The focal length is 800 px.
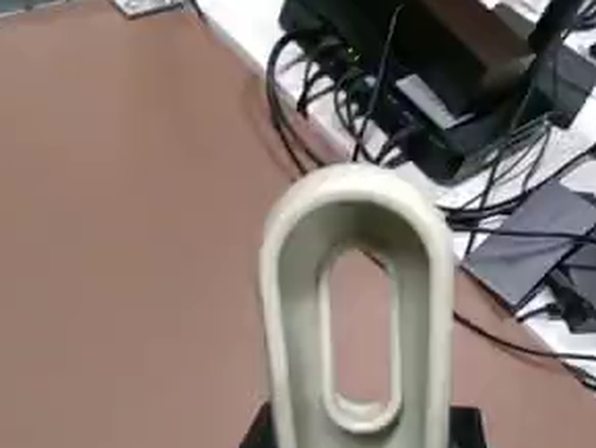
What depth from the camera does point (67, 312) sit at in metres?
0.568

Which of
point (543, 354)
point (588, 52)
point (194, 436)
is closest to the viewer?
point (194, 436)

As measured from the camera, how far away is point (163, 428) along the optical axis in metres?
0.537

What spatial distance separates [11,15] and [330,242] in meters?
0.686

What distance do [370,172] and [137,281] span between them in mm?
499

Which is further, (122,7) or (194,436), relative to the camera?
(122,7)

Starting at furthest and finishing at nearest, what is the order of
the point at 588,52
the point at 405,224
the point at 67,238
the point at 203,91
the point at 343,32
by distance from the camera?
1. the point at 588,52
2. the point at 343,32
3. the point at 203,91
4. the point at 67,238
5. the point at 405,224

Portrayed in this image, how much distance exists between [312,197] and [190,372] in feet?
1.525

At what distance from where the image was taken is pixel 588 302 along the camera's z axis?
70.2 cm

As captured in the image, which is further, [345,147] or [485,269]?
[345,147]

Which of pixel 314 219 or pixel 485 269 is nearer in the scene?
pixel 314 219

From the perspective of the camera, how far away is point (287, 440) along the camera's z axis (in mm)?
133

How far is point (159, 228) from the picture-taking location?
638 millimetres

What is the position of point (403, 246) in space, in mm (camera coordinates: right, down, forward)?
(17, 4, 126)

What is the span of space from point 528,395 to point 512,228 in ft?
0.515

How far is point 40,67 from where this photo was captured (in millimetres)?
708

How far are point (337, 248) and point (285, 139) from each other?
0.612 metres

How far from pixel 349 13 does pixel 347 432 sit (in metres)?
0.723

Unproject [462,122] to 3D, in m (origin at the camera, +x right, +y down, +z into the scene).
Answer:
(0.162, -0.099, 0.767)

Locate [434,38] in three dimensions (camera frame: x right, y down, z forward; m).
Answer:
(0.132, -0.180, 0.760)

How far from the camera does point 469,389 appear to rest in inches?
24.78

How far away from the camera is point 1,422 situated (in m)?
0.510

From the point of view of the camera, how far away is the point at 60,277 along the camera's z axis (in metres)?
0.584
